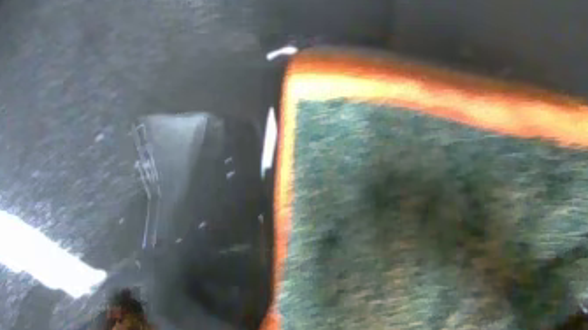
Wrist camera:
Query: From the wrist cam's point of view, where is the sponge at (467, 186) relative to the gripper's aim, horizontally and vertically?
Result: Right 0.7 inches and up 1.2 inches.
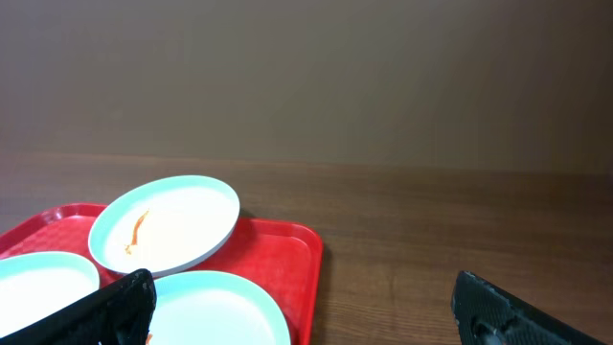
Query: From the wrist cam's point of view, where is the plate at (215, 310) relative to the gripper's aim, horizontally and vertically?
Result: Left 3.4 inches and down 6.9 inches.
